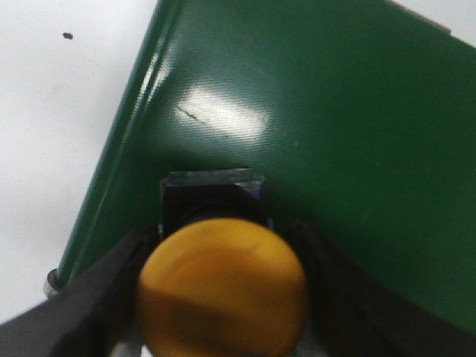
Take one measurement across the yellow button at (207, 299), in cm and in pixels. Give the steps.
Real span ≈ 3.9 cm
Opposite edges: (138, 317), (304, 275)
Span in pixels = √((304 − 138)² + (317 − 275)²) = 171 px
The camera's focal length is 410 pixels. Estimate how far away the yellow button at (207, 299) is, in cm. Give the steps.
Distance from the camera = focal length × real span ÷ span in pixels = 410 × 3.9 ÷ 171 = 9.4 cm
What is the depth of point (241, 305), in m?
0.090
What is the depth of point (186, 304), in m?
0.090
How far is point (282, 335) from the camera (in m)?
0.091
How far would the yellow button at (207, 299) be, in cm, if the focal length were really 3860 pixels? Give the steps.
Distance from the camera = focal length × real span ÷ span in pixels = 3860 × 3.9 ÷ 171 = 88.0 cm
